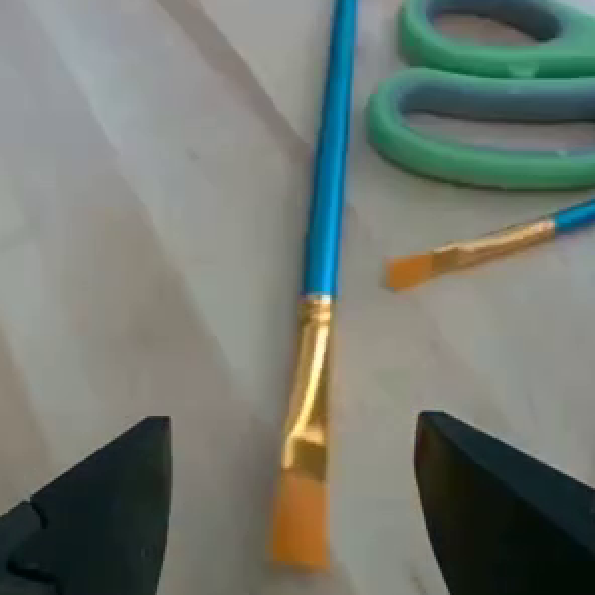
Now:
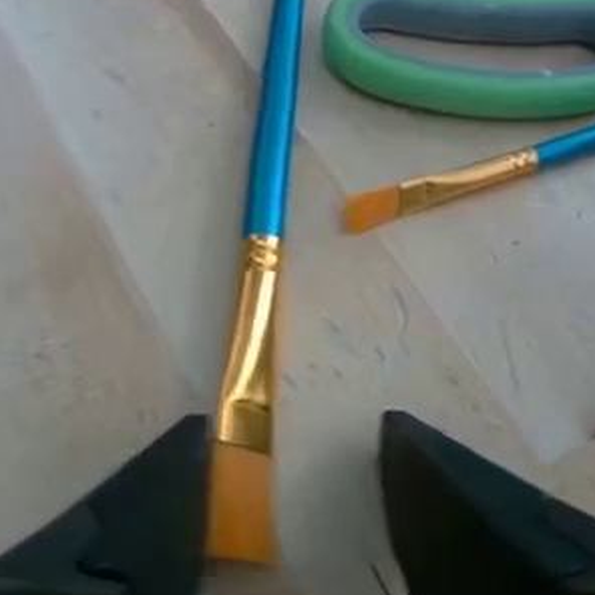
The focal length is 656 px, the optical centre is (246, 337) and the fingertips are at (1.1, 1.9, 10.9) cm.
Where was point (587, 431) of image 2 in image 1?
out of view
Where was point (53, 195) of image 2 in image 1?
[141, 260]
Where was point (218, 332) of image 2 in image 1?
[281, 379]
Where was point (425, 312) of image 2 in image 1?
[457, 360]
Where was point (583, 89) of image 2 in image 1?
out of view
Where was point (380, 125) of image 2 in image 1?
[418, 195]
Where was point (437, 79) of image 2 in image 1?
[466, 157]
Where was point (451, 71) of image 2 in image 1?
[478, 150]
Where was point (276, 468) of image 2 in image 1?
[329, 493]
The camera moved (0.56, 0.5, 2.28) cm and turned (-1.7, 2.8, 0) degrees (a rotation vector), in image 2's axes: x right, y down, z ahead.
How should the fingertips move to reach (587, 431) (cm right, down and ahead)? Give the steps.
In image 1: out of view, so can't triangulate
Depth by eye ≈ 10.4 cm
Right of the camera = (x - centre x) × depth / focal length = (587 - 246) × 10.4 / 656 = 5.4 cm
Down from the camera = (y - centre y) × depth / focal length = (431 - 337) × 10.4 / 656 = 1.5 cm
From the fingertips = (right, down, depth) - fingertips = (5.4, 1.5, 10.4) - (1.1, 1.9, 10.9) = (4.3, -0.4, -0.5) cm
Would closing now pinch that exact spot? maybe
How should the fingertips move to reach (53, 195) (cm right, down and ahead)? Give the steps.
In image 1: (141, 260)
Lens distortion: small
Corrected for the turn = (141, 260) rotated by (1.7, -2.8, 0) degrees = (107, 239)
Parallax in x = 107 - 53 = 54 px
Pixels from centre = 107 - 246 = -139 px
Depth = (focal length × move right - pixels from centre × move ahead) / parallax = (656 × 0.56 - (-139) × 2.28) / 54 = (367.36 - (-316.92)) / 54 = 684.28 / 54 = 12.7 cm
Right of the camera = (x - centre x) × depth / focal length = (53 - 246) × 12.7 / 656 = -3.7 cm
Down from the camera = (y - centre y) × depth / focal length = (195 - 337) × 12.7 / 656 = -2.7 cm
From the fingertips = (right, down, depth) - fingertips = (-3.7, -2.7, 12.7) - (1.1, 1.9, 10.9) = (-4.8, -4.6, 1.8) cm
Would closing now pinch that exact spot? no
